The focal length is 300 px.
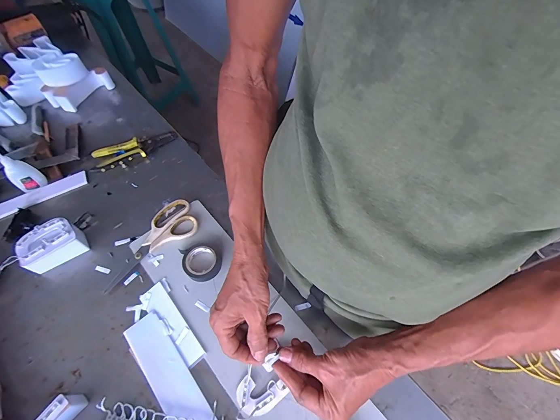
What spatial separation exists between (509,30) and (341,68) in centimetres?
9.9

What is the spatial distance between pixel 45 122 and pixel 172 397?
62.6 cm

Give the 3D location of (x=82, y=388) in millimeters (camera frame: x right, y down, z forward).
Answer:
(-271, 245, 411)

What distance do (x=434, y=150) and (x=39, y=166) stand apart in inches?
26.80

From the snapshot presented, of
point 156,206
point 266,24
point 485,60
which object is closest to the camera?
point 485,60

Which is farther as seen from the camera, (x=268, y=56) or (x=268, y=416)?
(x=268, y=416)

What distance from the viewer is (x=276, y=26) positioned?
0.31 m

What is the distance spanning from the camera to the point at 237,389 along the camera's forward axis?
40.1 cm

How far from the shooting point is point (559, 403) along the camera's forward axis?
40.67 inches

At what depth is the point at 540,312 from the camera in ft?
0.92

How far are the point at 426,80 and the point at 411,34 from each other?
0.03 meters

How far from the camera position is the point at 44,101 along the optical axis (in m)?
0.70

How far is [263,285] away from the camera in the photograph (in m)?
0.36

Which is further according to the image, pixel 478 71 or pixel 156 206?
pixel 156 206

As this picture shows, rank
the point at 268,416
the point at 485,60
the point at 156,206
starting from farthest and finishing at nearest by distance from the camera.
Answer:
1. the point at 156,206
2. the point at 268,416
3. the point at 485,60

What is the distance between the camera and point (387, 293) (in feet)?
0.91

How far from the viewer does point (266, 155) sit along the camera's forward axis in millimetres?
388

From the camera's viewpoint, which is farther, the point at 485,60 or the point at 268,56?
the point at 268,56

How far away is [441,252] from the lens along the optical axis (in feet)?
0.82

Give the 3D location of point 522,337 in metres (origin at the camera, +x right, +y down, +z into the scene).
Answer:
(0.232, 0.122, 0.286)

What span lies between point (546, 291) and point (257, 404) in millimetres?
349

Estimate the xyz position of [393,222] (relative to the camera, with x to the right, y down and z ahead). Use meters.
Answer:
(0.095, 0.010, 0.251)

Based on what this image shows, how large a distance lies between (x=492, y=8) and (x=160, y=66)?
204.9 centimetres
